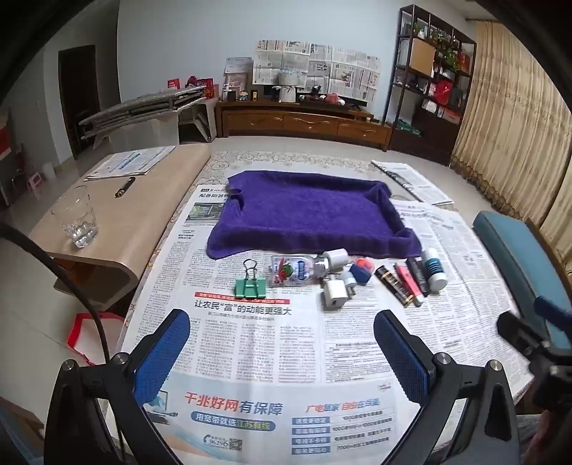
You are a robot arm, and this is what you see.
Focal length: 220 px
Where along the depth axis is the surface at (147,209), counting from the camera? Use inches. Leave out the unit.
14.2

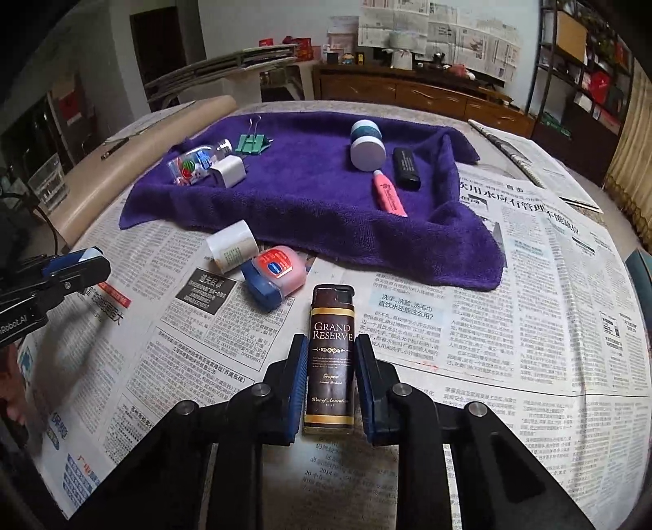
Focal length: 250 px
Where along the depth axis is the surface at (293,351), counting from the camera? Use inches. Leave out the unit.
4.0

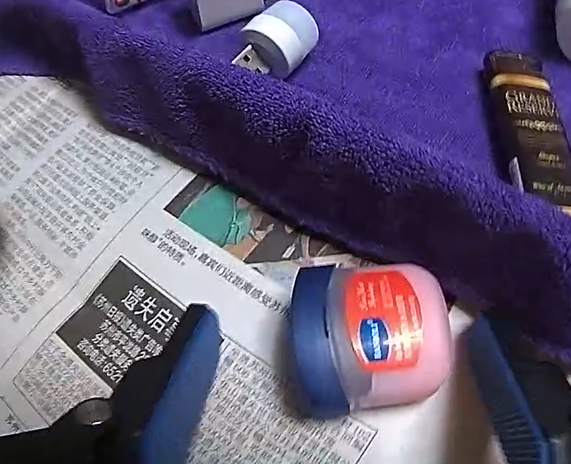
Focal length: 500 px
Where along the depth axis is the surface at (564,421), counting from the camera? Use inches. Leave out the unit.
2.7

